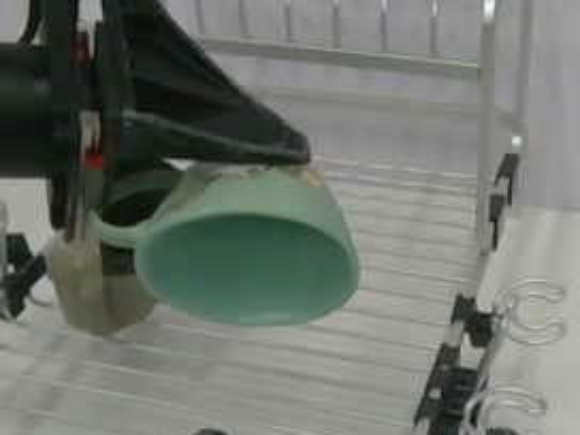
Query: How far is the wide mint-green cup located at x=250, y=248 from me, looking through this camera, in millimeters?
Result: 386
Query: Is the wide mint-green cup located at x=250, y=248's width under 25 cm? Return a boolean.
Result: true
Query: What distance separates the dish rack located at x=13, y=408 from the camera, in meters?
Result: 0.555
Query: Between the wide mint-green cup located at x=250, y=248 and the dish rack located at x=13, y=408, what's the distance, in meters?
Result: 0.265
